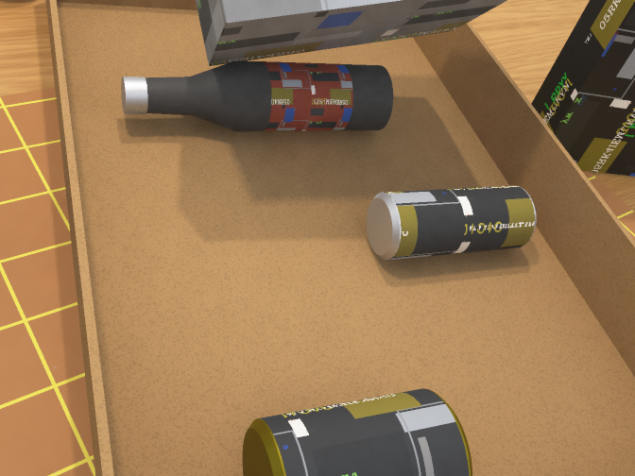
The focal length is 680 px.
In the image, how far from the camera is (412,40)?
791 millimetres

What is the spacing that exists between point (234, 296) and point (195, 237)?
0.060 meters

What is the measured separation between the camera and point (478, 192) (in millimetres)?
544

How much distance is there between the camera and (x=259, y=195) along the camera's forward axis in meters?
0.558

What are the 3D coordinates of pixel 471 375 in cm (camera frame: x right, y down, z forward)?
(11.0, 9.9, 48.5)

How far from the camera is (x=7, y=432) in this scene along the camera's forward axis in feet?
1.269

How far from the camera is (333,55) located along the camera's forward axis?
0.728m

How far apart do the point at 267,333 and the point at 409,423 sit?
0.459 ft

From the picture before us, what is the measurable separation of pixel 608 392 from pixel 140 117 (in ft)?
1.438

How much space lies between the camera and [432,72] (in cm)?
75.3

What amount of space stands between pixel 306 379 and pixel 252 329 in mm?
51

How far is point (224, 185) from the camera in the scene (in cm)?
55.7

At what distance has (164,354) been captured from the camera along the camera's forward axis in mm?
440

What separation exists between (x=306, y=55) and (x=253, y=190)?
0.222m

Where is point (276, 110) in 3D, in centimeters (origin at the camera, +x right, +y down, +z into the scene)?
(-3.5, -10.8, 57.7)

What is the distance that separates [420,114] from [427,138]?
3.7cm

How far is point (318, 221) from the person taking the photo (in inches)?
21.82

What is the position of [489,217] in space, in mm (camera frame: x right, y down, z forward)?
(136, -16, 534)
